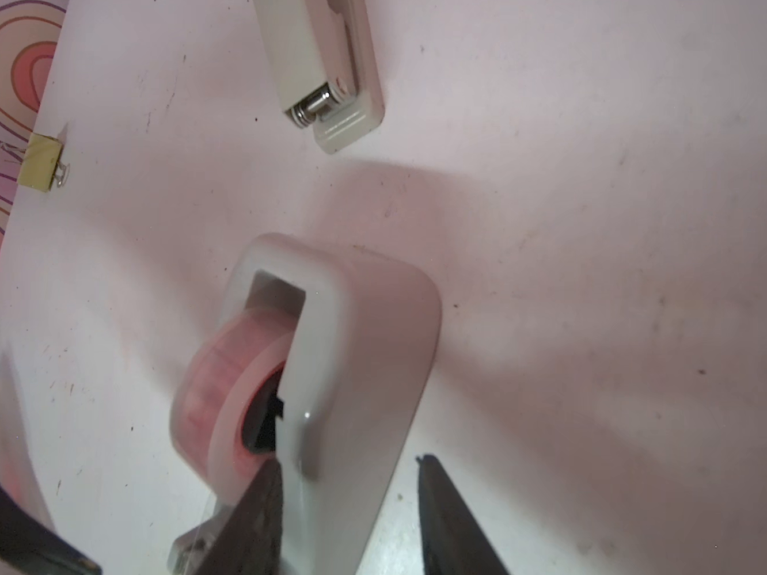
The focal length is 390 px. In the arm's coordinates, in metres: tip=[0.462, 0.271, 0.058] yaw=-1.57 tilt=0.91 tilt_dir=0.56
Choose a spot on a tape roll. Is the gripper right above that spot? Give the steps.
Tape roll: pixel (234, 362)
Spot straight below the gripper: (430, 452)
Offset right in the picture ≈ -0.034 m
Offset up in the picture ≈ 0.026 m
Picture right, in the arm's axes = (cos(yaw), sin(yaw)) = (cos(-1.57), sin(-1.57)) = (0.001, -1.000)
Picture up, in the arm's axes = (-sin(yaw), cos(yaw)) = (1.000, 0.001)
Move = offset right × picture right + offset up × picture up = -0.034 × (0.001, -1.000) + 0.026 × (1.000, 0.001) = (0.026, 0.034) m
New position = tip + move = (0.462, 0.271) + (0.026, 0.034) = (0.488, 0.305) m
Distance to move = √(0.026² + 0.034²) = 0.043 m
Lined up (within 0.02 m)? 0.043 ≥ 0.02, so no
